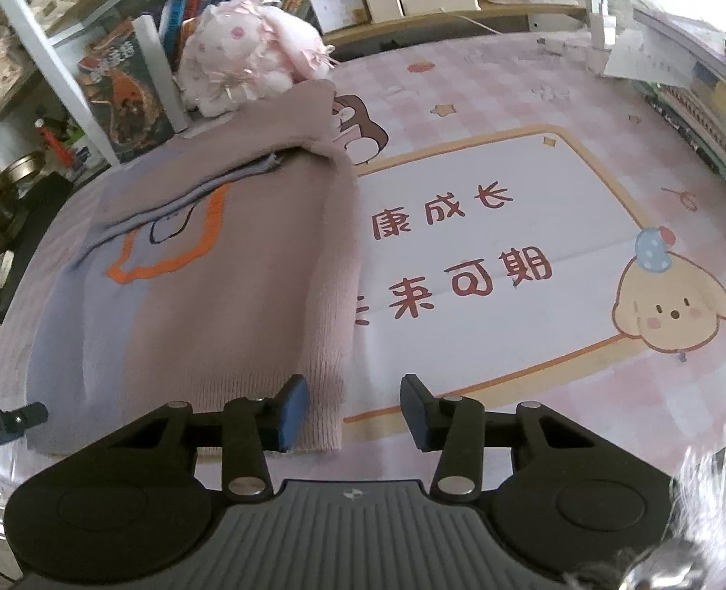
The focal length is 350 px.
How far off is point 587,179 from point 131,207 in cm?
47.2

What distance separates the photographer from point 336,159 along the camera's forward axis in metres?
0.292

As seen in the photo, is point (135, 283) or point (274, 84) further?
point (274, 84)

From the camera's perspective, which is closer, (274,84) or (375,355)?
(375,355)

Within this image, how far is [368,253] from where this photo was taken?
0.235 meters

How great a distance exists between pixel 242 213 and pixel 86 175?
0.662 m

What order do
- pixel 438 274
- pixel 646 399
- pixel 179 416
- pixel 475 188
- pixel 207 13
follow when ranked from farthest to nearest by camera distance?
pixel 207 13, pixel 475 188, pixel 438 274, pixel 646 399, pixel 179 416

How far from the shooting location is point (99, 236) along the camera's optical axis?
35.5 cm

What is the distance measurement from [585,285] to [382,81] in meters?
0.359

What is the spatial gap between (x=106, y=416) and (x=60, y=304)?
0.714 ft

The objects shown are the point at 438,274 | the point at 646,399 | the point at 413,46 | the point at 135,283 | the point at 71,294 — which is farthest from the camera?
the point at 413,46

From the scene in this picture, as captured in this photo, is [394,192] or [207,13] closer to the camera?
[394,192]

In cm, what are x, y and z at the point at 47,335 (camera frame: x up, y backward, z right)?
(-4.6, -28.3, -35.7)

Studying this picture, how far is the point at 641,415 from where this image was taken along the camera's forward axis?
5.19 inches

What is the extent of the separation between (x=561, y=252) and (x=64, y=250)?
641 millimetres

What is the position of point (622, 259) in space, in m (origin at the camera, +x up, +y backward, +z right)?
(0.023, -0.182, 0.165)

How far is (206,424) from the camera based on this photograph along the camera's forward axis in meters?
0.080

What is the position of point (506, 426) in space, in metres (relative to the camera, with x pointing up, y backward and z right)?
(-0.034, -0.083, 0.038)

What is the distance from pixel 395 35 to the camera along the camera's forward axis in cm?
47.5

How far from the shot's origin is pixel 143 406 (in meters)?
0.196

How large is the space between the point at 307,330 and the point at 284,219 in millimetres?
110

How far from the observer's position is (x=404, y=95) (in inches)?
14.09

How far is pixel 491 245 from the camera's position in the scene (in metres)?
0.214
